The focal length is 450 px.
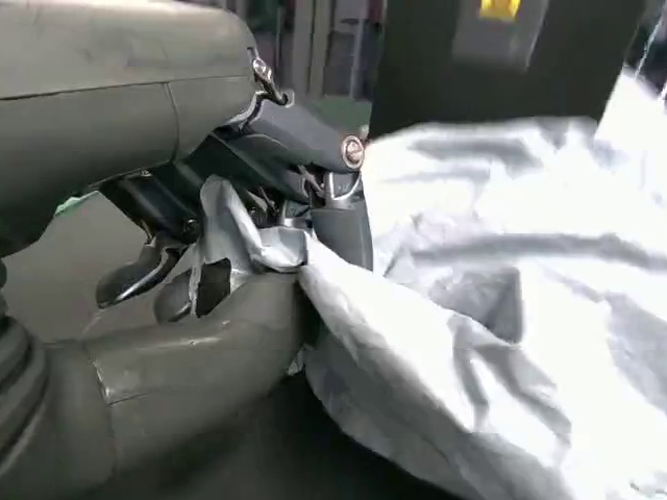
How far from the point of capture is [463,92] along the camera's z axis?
29.1 cm

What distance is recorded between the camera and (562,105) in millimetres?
279

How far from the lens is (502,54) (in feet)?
0.901

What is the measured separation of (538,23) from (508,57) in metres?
0.023

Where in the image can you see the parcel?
[518, 314]

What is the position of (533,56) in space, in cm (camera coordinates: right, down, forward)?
(12.0, -11.7, 27.1)

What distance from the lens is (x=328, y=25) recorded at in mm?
2561

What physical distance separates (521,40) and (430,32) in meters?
0.054

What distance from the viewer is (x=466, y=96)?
0.291 metres

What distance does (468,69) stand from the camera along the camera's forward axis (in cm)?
28.4

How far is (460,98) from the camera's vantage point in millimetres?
293

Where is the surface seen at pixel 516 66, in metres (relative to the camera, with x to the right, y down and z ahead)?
(0.112, -0.113, 0.276)

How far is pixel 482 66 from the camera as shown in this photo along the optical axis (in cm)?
28.1
